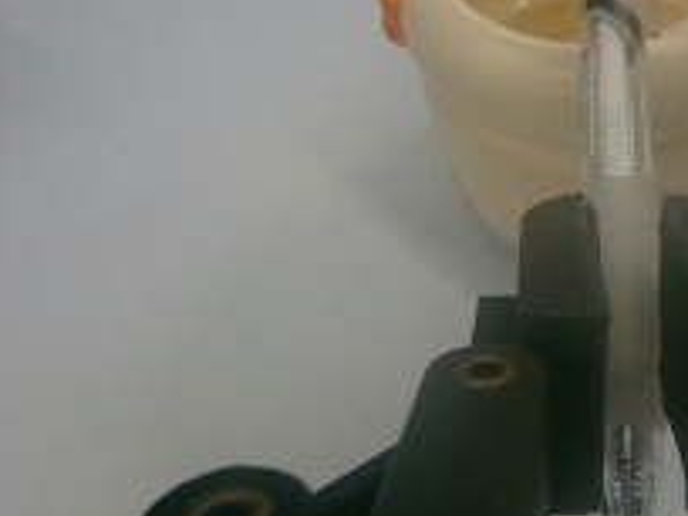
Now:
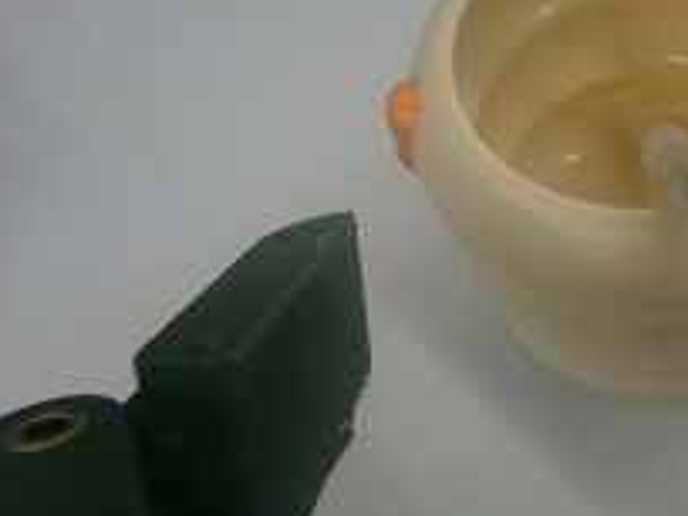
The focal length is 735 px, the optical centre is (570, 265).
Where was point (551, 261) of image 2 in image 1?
[516, 96]
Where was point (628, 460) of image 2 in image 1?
hidden
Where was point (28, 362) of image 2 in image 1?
[19, 254]
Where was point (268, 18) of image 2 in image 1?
out of view
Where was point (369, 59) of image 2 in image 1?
out of view
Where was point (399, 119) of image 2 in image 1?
out of view
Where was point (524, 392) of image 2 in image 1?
[483, 266]
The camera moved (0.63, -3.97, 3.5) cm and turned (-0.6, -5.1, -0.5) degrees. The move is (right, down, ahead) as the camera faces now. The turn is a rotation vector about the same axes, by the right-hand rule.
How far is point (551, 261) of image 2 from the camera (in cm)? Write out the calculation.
In image 1: (516, 96)
Lens distortion: small
With the camera's turn undone = (516, 96) rotated by (0.6, 5.1, 0.5) degrees = (583, 88)
Parallax in y = 88 - 261 = -173 px
Pixels from centre = 88 - 265 = -177 px
Depth = (focal length × move down - pixels from centre × move ahead) / parallax = (735 × (-3.97) - (-177) × 3.5) / (-173) = (-2917.95 - (-619.5)) / (-173) = -2298.45 / (-173) = 13.3 cm
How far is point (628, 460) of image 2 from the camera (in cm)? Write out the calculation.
In image 1: hidden, so can't triangulate
Depth ≈ 20.5 cm
